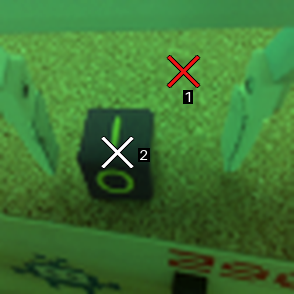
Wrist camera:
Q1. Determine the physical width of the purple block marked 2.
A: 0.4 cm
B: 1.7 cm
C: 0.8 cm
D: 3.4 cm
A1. D

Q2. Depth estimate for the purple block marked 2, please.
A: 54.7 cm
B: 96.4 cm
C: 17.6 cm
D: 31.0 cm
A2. C

